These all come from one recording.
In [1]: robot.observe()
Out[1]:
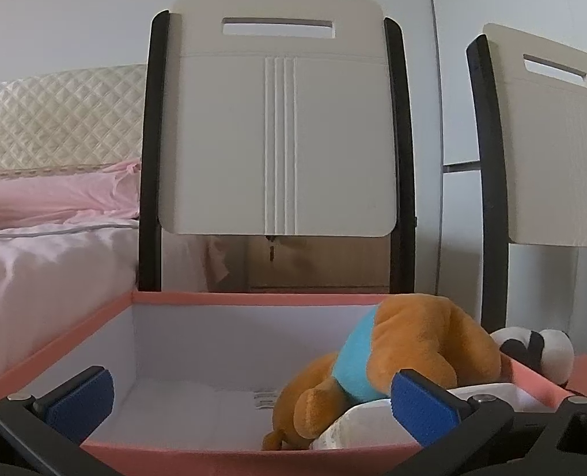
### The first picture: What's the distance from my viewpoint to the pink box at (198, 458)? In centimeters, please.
13.1

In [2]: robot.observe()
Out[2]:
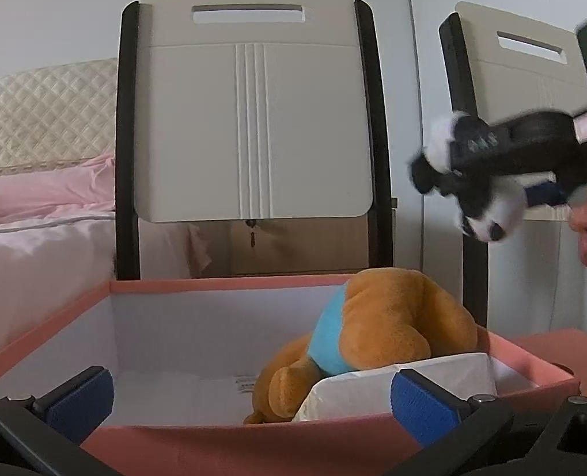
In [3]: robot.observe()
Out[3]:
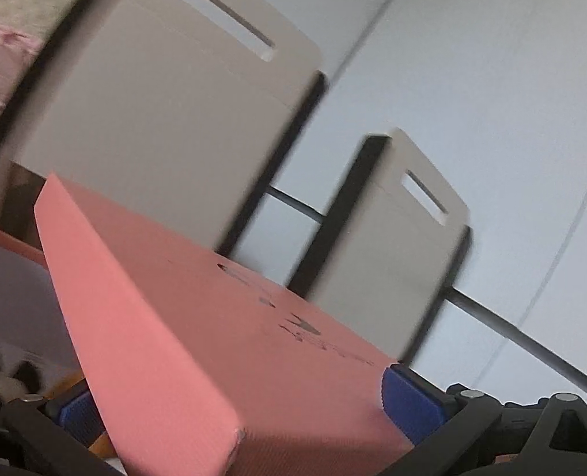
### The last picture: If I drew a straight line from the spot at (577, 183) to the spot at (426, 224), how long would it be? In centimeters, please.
35.0

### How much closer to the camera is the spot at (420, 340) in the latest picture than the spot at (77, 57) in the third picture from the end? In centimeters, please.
47.1

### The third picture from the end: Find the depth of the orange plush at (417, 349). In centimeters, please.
22.1

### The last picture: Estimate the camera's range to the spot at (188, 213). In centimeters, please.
51.7

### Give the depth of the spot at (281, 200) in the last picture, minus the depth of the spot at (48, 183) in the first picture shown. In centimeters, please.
56.1

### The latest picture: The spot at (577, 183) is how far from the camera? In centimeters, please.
72.7

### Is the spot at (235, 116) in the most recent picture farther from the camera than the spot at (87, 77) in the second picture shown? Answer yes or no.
No.

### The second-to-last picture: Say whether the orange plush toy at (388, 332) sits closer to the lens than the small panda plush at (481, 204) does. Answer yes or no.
Yes.

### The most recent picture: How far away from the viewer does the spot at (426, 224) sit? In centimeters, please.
74.6

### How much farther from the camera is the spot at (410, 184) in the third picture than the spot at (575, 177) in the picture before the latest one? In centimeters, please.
51.0

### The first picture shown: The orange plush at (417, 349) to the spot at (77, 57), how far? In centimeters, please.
149.9

